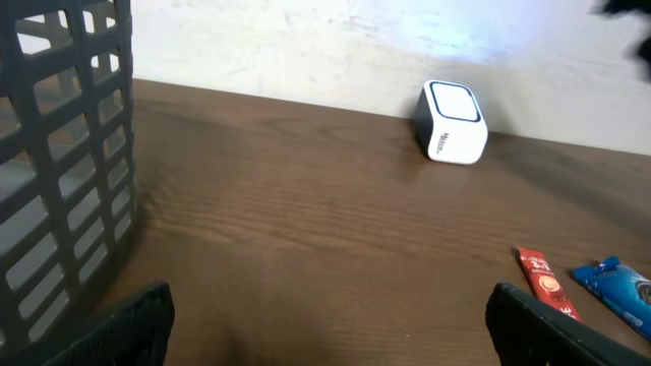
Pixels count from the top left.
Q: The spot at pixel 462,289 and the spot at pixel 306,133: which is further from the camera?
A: The spot at pixel 306,133
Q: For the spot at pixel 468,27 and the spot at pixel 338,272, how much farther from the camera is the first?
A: 23.8 centimetres
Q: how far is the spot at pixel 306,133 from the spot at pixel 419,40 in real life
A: 24.9 centimetres
